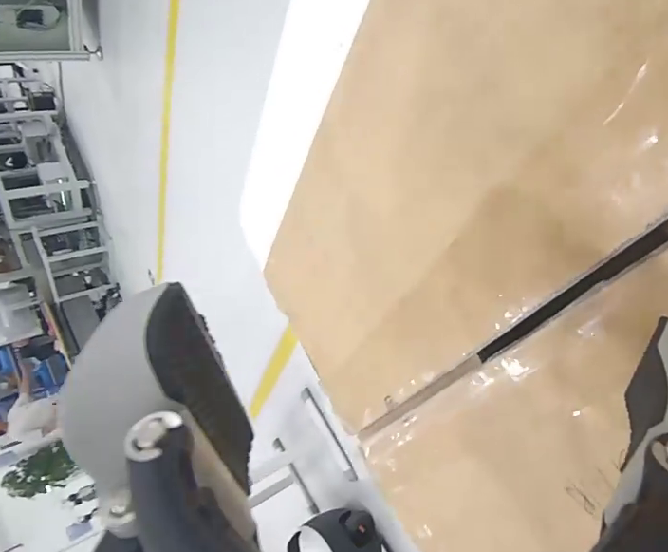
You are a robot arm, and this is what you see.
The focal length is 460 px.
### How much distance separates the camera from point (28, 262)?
The camera is 507cm from point (28, 262).

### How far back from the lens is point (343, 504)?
About 223cm.

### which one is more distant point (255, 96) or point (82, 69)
It would be point (82, 69).

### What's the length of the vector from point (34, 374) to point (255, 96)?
The distance is about 493cm.

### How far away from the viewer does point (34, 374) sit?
That's 542cm.

